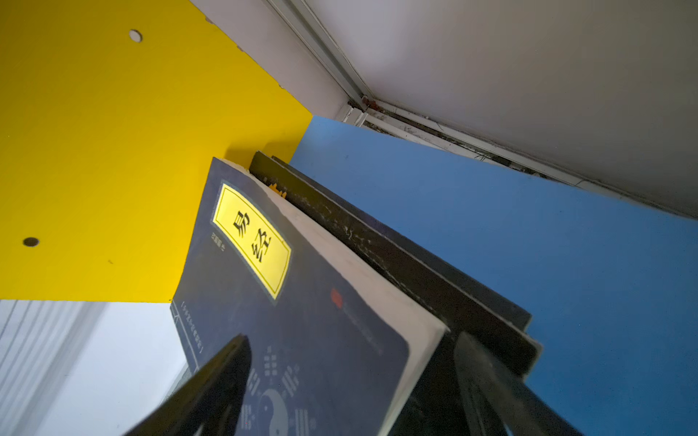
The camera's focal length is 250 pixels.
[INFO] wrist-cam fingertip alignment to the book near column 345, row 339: 0.002 m to the left, then 0.002 m up
